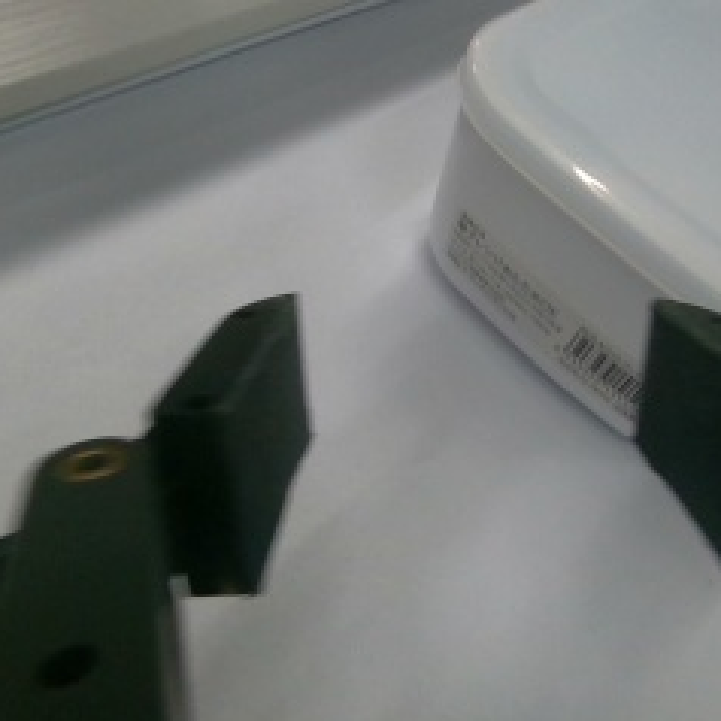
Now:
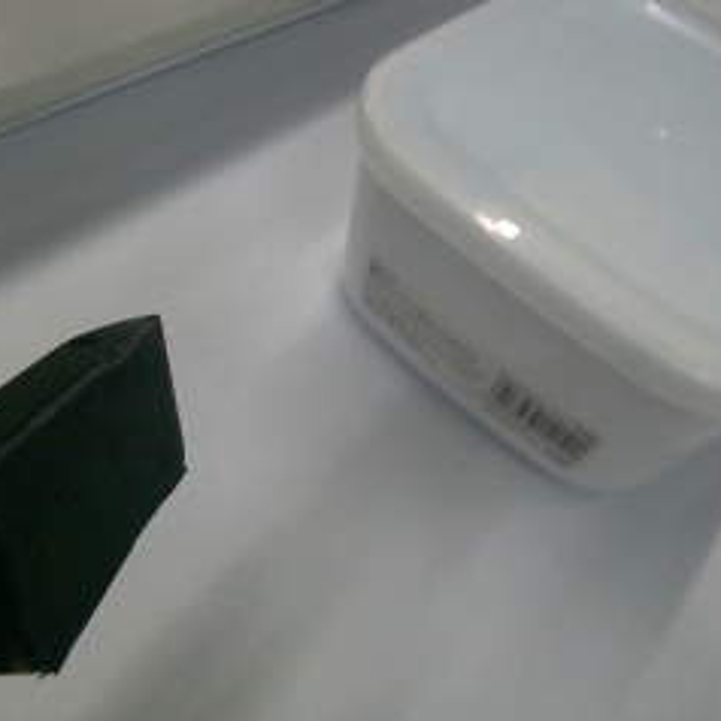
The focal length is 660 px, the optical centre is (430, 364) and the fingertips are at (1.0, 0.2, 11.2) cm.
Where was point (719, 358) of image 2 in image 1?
out of view
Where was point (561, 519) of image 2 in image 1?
[620, 473]
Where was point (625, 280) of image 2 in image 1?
[714, 236]
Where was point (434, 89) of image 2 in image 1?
[535, 55]
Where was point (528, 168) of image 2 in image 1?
[622, 131]
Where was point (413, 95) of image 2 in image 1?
[515, 60]
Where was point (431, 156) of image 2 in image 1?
[532, 113]
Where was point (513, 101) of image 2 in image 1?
[609, 72]
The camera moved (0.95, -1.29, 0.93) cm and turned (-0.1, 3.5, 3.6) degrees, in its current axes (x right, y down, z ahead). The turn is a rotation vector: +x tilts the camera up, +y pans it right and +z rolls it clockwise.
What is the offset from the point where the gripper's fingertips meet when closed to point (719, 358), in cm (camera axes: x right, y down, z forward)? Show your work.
Match in image 1: out of view, so can't triangulate
Estimated depth ≈ 11.9 cm
Right of the camera = (x − centre x) × depth ÷ focal length = (719 − 430) × 11.9 ÷ 660 = 5.2 cm
Down from the camera = (y − centre y) × depth ÷ focal length = (358 − 364) × 11.9 ÷ 660 = -0.1 cm
From the fingertips = (right, down, depth) − fingertips = (5.2, -0.1, 11.9) − (1.0, 0.2, 11.2) = (4.2, -0.3, 0.7) cm
If I closed now, would that point be between the fingertips? maybe
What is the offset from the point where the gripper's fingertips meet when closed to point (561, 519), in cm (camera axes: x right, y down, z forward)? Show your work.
Match in image 1: (620, 473)
Lens distortion: small
Corrected for the turn = (620, 473) rotated by (0.1, -3.5, -3.6) degrees = (583, 459)
Disparity in y = 459 − 519 = -60 px
Pixels from centre = 459 − 364 = 95 px
Depth = (focal length × move down − pixels from centre × move ahead) ÷ disparity = (660 × (-1.29) − 95 × 0.93) ÷ (-60) = (-851.4 − 88.35) ÷ (-60) = -939.75 ÷ (-60) = 15.7 cm
Right of the camera = (x − centre x) × depth ÷ focal length = (561 − 430) × 15.7 ÷ 660 = 3.1 cm
Down from the camera = (y − centre y) × depth ÷ focal length = (519 − 364) × 15.7 ÷ 660 = 3.7 cm
From the fingertips = (right, down, depth) − fingertips = (3.1, 3.7, 15.7) − (1.0, 0.2, 11.2) = (2.1, 3.5, 4.5) cm
If I closed now, would that point be between the fingertips? no
